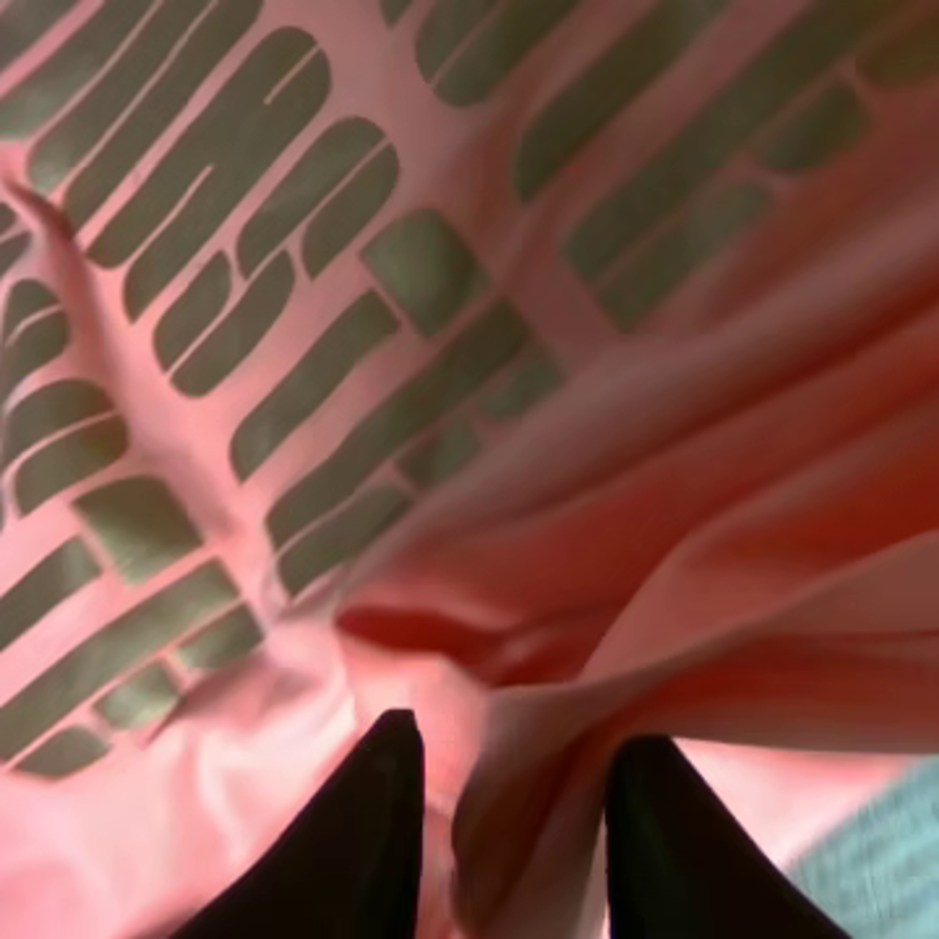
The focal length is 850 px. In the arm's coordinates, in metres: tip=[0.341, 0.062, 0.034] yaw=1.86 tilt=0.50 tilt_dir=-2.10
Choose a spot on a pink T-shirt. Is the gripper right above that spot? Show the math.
Pink T-shirt: pixel (577, 374)
Spot straight below the gripper: (607, 667)
Error right in the image ≈ -0.005 m
Error up in the image ≈ 0.046 m
Image right, in the arm's axes = (cos(yaw), sin(yaw)) = (cos(1.86), sin(1.86)) = (-0.285, 0.958)
Image up, in the arm's axes = (-sin(yaw), cos(yaw)) = (-0.958, -0.285)
Move = error right × image right + error up × image up = -0.005 × (-0.285, 0.958) + 0.046 × (-0.958, -0.285) = (-0.043, -0.018) m
Goal = tip + move = (0.341, 0.062) + (-0.043, -0.018) = (0.298, 0.044) m
Distance to move = √((-0.043)² + (-0.018)²) = 0.047 m
Lined up (within 0.02 m)? 0.047 ≥ 0.02, so no
